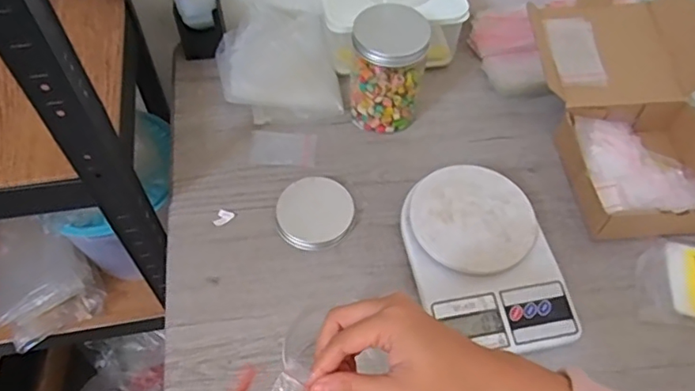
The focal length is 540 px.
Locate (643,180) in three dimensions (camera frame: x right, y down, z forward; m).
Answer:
(0.353, -0.018, 0.649)

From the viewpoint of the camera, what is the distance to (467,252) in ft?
1.82

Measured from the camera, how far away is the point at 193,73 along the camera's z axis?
760 mm

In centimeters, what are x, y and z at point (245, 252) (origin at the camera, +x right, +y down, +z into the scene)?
(-11.3, 6.3, 59.9)

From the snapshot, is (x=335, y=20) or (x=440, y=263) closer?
(x=440, y=263)

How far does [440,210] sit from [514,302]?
4.85 inches

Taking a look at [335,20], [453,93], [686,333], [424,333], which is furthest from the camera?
[453,93]

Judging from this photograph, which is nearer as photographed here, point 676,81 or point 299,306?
point 299,306

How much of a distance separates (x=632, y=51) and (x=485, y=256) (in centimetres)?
40.3

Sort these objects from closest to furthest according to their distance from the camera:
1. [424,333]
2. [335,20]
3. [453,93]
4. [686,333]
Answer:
[424,333] < [686,333] < [335,20] < [453,93]

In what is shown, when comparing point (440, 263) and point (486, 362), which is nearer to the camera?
point (486, 362)

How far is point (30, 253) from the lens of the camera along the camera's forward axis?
2.801 ft

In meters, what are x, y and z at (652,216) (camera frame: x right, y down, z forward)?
(0.327, 0.022, 0.582)

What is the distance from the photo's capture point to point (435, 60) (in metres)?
0.78

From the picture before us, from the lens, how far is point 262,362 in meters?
0.53

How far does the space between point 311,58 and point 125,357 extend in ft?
2.59

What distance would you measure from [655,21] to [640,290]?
1.241 ft

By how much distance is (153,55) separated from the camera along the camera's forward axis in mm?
808

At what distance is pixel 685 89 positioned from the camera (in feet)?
2.25

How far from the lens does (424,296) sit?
1.821ft

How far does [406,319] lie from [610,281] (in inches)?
14.26

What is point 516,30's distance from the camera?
2.488 feet

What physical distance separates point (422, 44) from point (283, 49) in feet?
0.75
